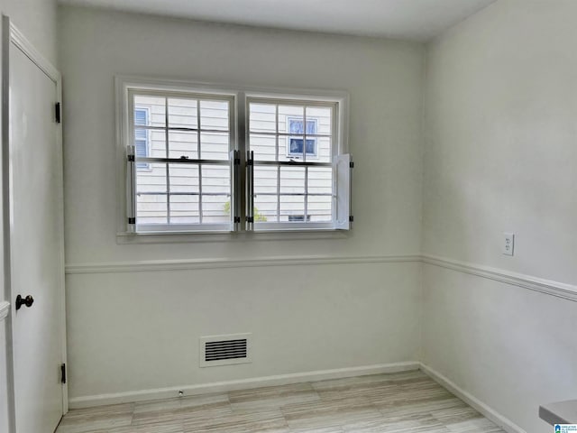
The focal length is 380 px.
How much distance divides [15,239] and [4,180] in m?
0.28

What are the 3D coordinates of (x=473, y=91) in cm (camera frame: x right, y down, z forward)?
(123, -83, 255)

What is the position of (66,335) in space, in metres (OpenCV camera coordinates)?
(-1.44, 0.77, 2.49)

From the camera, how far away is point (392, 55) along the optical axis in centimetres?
298

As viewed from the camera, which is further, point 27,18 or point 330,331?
point 330,331

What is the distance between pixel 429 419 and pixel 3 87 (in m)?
2.90

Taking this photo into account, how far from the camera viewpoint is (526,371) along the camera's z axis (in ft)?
7.07

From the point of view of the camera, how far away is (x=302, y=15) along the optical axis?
8.43ft

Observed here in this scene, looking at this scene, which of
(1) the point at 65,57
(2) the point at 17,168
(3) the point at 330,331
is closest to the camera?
(2) the point at 17,168

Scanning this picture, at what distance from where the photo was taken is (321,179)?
295 cm

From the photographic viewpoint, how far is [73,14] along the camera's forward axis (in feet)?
7.97

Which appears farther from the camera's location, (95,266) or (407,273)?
(407,273)

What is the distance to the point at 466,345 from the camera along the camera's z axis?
8.63ft

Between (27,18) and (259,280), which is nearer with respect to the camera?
(27,18)

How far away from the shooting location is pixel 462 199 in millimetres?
2650

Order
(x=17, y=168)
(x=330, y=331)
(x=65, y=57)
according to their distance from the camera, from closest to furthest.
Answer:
1. (x=17, y=168)
2. (x=65, y=57)
3. (x=330, y=331)

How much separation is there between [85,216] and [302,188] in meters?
1.50

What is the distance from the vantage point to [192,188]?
8.84 ft

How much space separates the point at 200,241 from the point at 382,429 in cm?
166

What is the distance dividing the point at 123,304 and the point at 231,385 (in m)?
0.95

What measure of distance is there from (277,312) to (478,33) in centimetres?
234

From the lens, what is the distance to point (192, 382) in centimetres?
271

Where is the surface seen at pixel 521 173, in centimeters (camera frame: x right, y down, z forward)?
(132, -24, 218)
